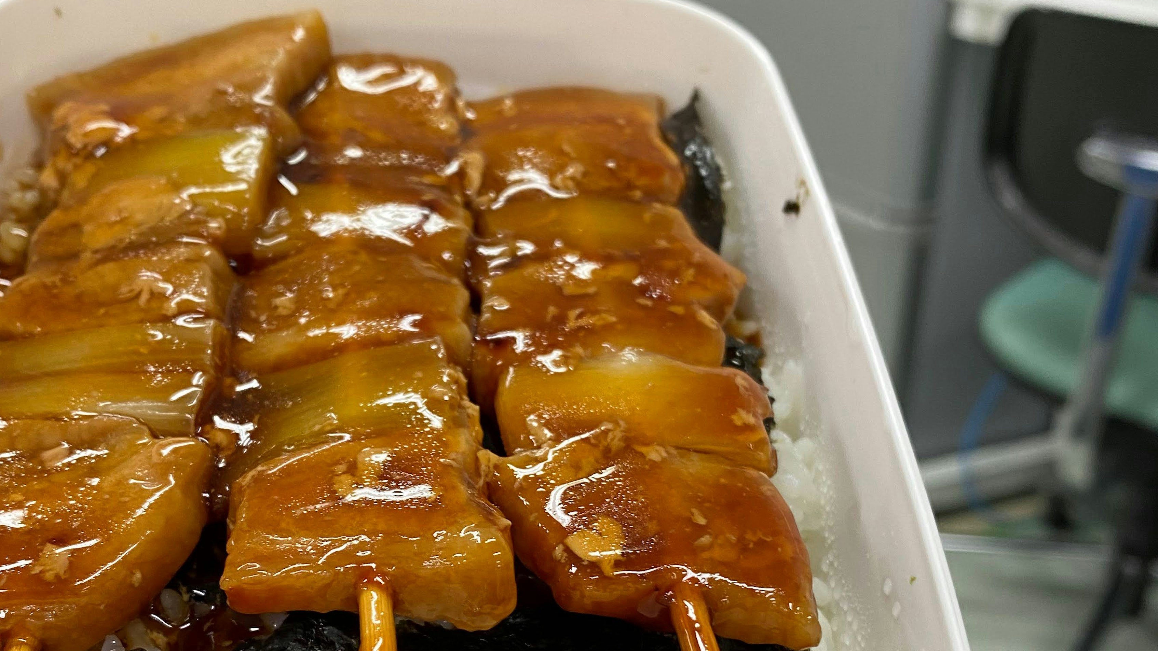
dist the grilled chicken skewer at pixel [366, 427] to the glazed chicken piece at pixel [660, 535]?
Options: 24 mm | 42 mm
42 mm
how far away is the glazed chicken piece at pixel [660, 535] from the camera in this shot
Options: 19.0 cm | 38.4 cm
19.0 cm
